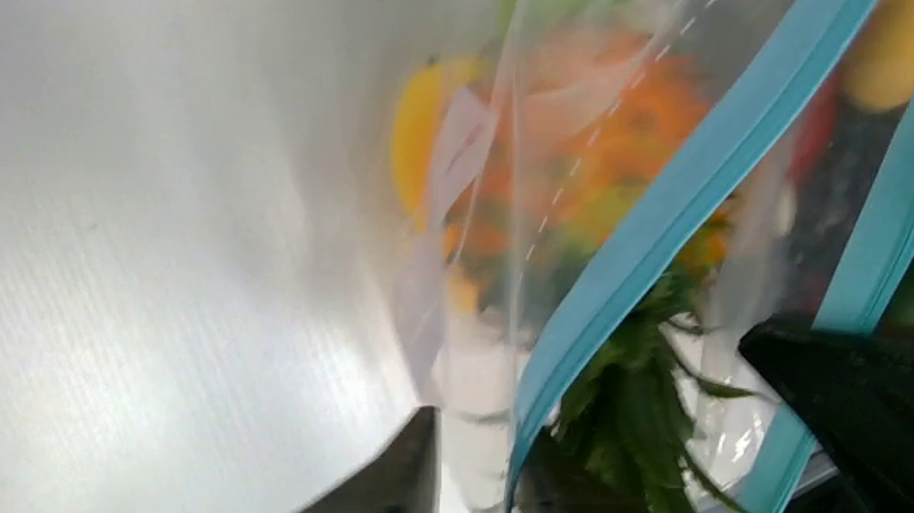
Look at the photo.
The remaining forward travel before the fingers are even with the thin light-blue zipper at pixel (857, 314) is 3 centimeters.
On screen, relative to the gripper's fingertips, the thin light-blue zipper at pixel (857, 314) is higher.
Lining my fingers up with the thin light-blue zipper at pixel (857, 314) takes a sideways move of 10 centimeters right.
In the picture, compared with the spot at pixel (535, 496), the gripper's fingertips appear higher.
